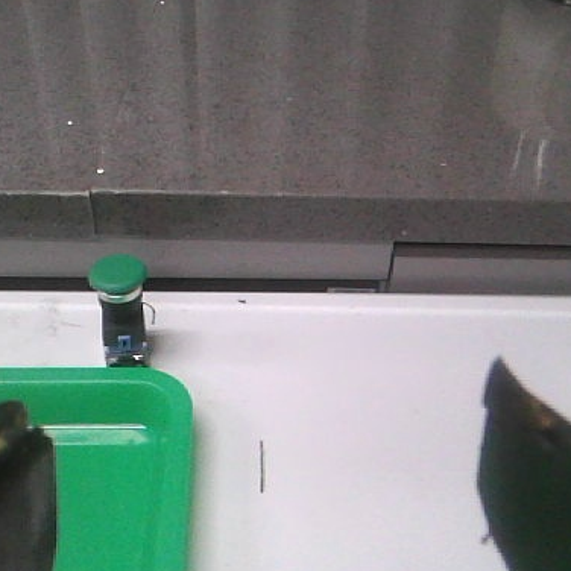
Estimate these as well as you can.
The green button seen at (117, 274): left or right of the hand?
left

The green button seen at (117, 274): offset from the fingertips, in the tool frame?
Left: 9.0 centimeters, down: 11.9 centimeters, forward: 35.5 centimeters.

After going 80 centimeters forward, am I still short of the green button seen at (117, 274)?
No.

